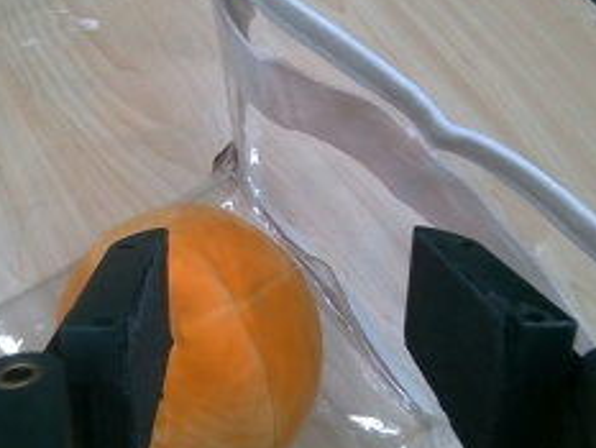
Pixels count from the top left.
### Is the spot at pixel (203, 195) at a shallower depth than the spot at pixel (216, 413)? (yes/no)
no

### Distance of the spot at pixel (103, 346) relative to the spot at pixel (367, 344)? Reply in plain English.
About 280 mm apart.

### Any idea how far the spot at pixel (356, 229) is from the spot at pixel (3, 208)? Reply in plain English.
Looks like 221 mm.

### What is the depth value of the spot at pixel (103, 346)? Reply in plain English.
The spot at pixel (103, 346) sits about 67 mm away.

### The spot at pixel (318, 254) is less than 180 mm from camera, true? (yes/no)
no

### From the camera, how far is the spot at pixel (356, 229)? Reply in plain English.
About 361 mm.

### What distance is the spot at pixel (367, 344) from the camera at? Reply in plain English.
It's roughly 334 mm from the lens.

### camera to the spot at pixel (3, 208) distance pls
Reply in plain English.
Close to 327 mm.

